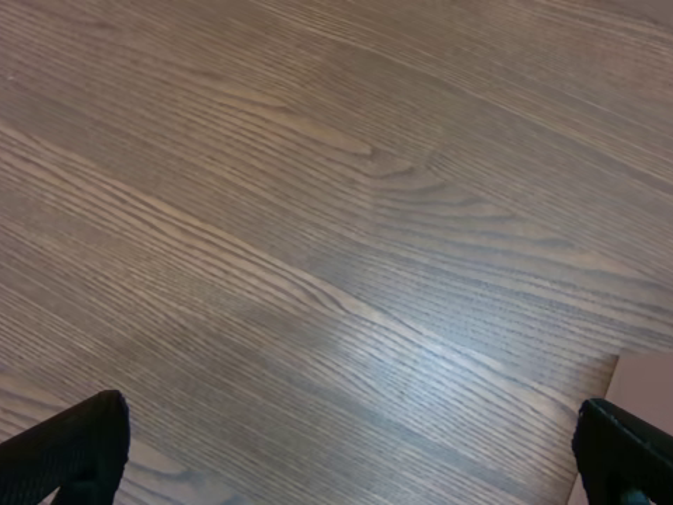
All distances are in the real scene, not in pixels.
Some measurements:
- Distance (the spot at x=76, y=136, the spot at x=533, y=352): 41 cm
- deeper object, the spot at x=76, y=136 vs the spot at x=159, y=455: the spot at x=76, y=136
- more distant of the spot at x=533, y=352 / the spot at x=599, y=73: the spot at x=599, y=73
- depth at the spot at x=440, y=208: 38 cm
